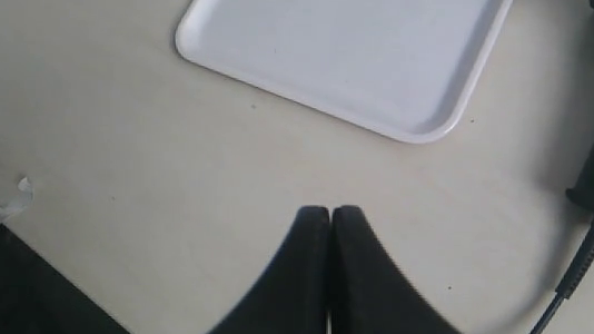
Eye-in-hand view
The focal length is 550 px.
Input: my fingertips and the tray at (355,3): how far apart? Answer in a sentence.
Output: The tray at (355,3) sits 33.6 cm from the gripper's fingertips.
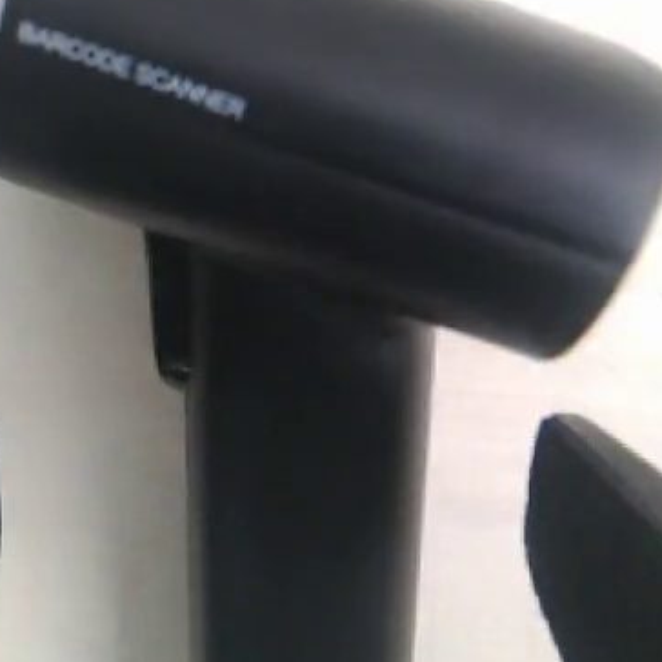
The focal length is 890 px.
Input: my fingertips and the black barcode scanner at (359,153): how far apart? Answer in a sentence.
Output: The black barcode scanner at (359,153) sits 5.0 cm from the gripper's fingertips.
